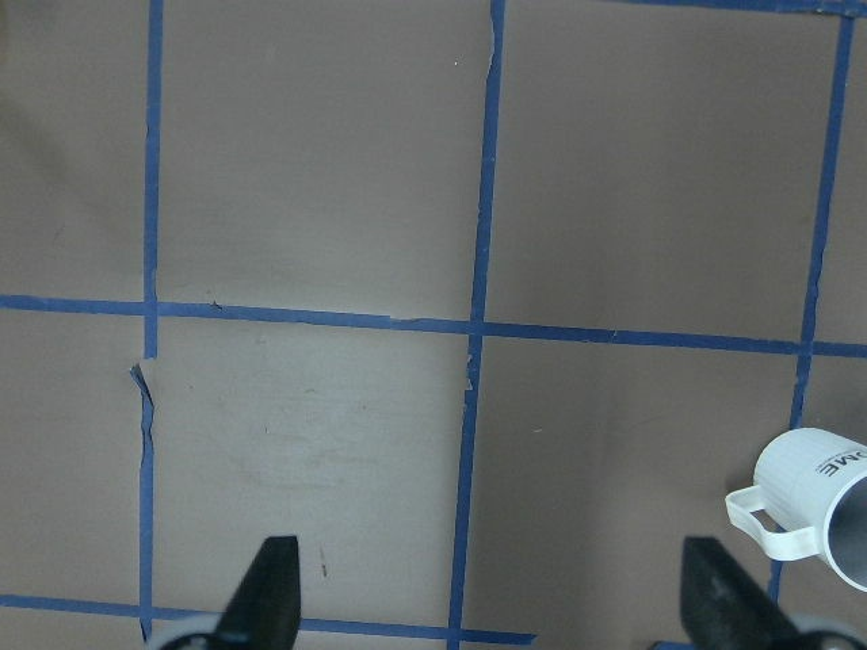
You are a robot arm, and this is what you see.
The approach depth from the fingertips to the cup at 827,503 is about 0.209 meters.
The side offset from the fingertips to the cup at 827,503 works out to 0.219 meters right.
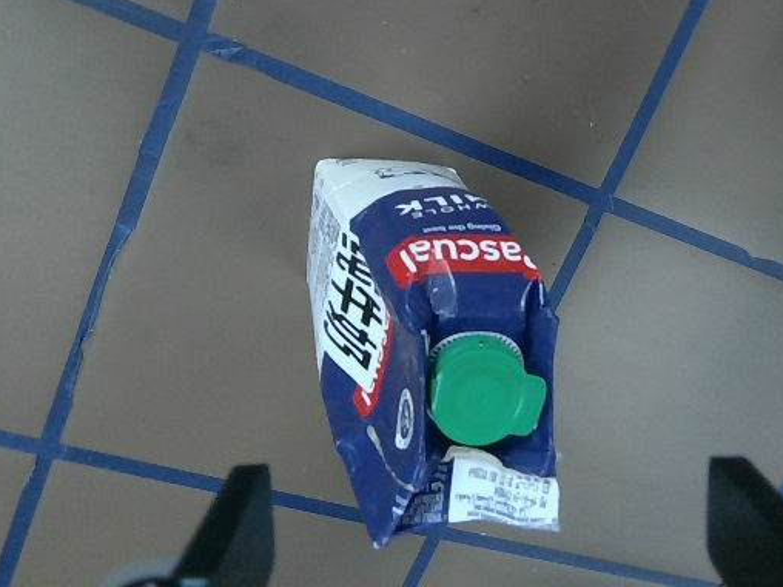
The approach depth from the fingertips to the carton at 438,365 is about 0.051 meters.
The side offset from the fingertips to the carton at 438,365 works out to 0.010 meters left.
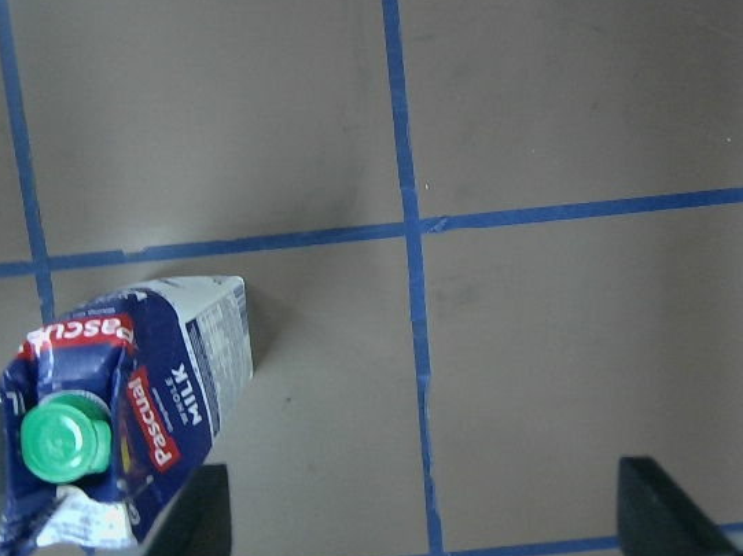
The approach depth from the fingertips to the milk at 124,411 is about 0.086 meters.
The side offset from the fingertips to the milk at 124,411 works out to 0.108 meters left.
